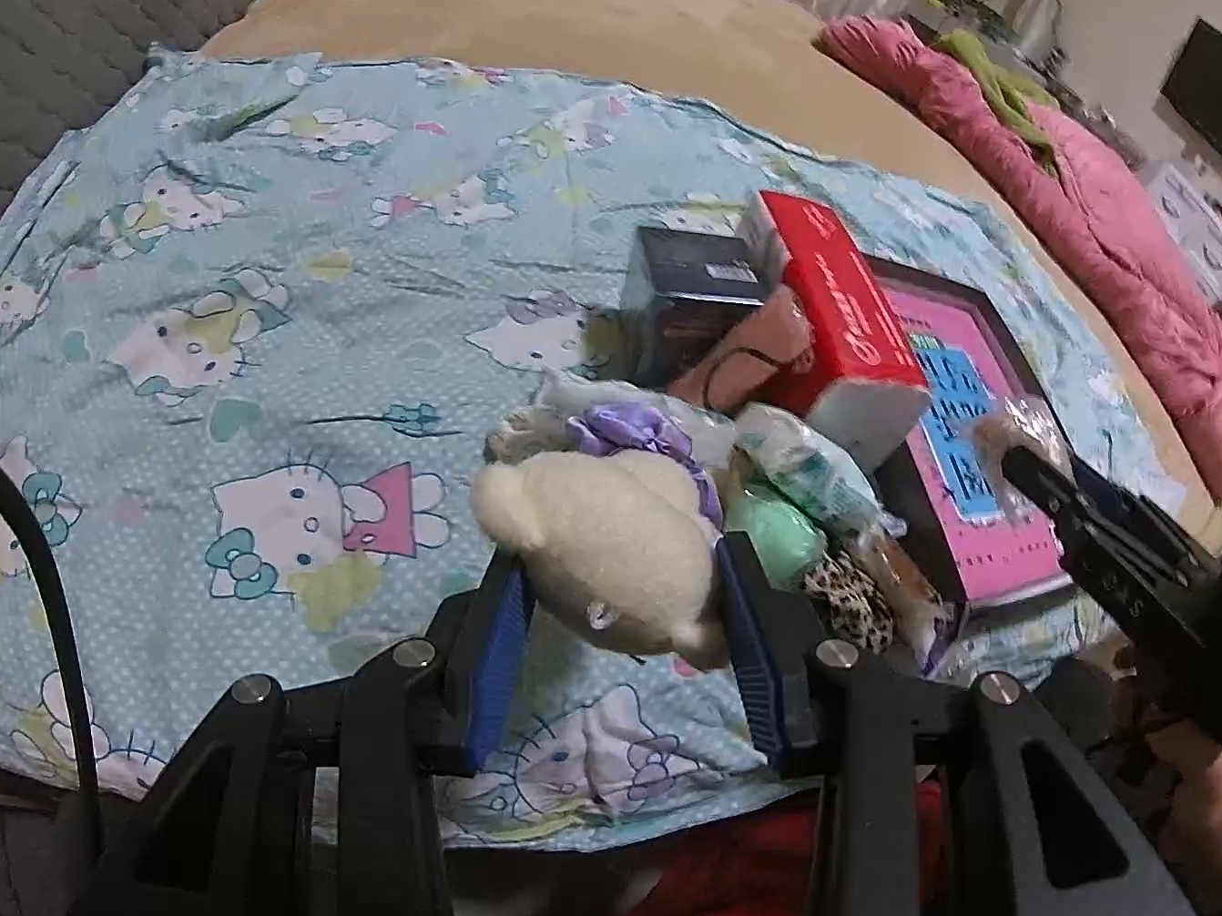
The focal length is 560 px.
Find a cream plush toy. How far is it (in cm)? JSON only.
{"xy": [611, 537], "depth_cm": 10.5}
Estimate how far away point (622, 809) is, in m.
0.210
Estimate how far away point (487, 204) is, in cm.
40.4
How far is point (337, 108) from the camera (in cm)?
44.1
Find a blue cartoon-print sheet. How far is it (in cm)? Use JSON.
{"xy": [241, 336], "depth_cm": 27.2}
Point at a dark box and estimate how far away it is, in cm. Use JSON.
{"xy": [691, 282], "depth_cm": 31.0}
